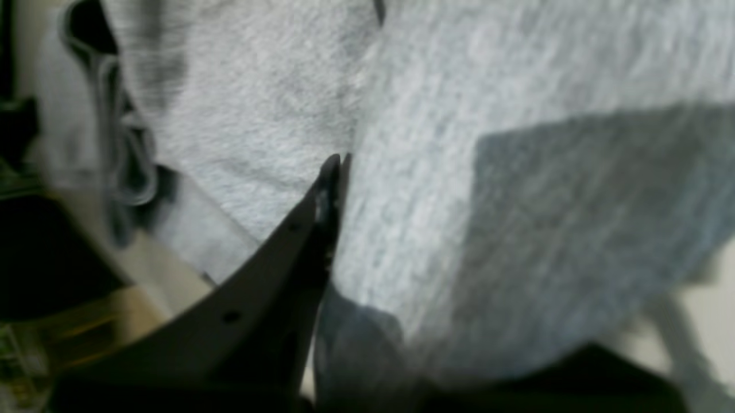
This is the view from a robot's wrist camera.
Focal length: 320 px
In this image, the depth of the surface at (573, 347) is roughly 5.4 cm.
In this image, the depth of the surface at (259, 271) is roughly 6.9 cm.
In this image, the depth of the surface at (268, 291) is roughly 6.3 cm.
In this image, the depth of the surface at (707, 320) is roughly 7.7 cm.
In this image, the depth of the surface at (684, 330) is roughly 8.0 cm.
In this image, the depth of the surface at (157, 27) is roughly 15.9 cm.
